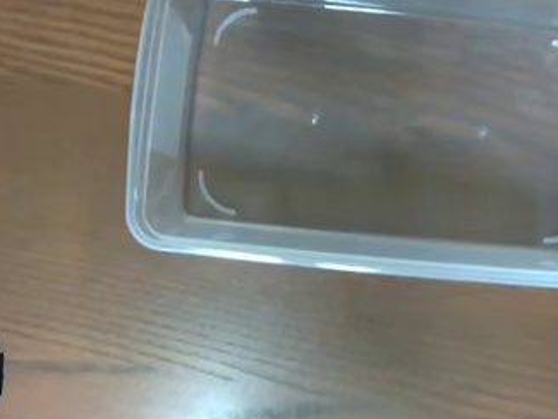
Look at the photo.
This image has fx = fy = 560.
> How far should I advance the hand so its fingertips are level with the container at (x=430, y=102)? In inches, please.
Approximately 11.9 inches
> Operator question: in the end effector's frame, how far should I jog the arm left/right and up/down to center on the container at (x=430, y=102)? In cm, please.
9.1 centimetres right and 7.6 centimetres down
